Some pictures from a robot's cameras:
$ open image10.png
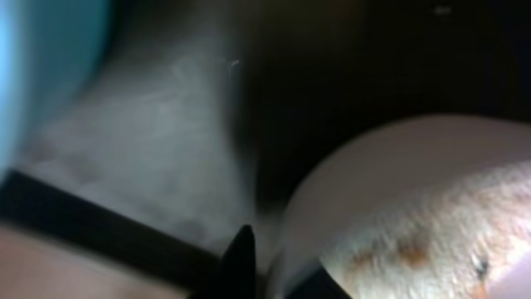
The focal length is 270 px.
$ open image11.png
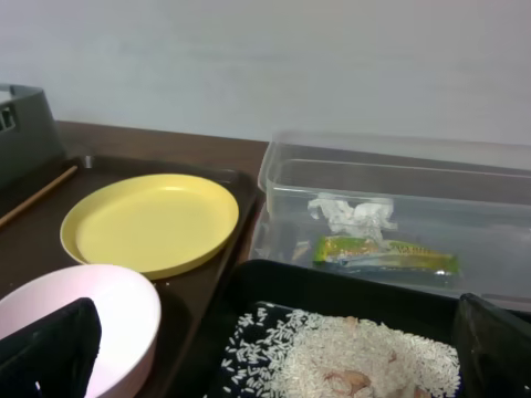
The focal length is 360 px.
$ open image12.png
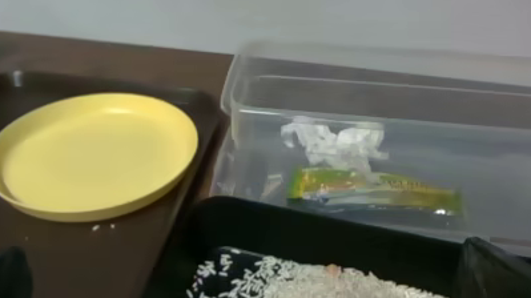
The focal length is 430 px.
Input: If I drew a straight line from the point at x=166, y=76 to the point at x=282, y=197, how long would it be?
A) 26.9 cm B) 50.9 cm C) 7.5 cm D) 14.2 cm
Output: A
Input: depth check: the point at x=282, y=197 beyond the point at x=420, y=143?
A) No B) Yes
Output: A
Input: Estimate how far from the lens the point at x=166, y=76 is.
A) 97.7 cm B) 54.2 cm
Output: B
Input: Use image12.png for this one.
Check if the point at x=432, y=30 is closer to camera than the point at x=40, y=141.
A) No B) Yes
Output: A
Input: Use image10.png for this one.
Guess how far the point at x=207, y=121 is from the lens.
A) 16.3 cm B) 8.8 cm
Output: B
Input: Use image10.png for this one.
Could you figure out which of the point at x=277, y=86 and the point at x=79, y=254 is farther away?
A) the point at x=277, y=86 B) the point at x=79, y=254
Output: B
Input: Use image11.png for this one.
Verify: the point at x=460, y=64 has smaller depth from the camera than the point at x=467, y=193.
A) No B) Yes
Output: A
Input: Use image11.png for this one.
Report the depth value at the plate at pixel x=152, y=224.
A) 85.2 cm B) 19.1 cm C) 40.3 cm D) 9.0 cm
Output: C
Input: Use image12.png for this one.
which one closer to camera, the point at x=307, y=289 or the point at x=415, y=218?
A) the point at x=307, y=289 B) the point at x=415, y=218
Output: A
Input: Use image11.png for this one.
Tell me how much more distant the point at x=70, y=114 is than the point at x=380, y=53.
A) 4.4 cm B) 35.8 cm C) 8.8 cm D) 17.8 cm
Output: D
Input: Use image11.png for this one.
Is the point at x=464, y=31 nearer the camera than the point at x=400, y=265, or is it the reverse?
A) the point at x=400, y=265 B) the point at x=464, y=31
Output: A
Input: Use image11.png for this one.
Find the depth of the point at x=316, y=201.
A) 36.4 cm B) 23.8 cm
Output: A
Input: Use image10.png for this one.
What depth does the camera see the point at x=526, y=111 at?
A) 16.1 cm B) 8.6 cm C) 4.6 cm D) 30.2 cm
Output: B
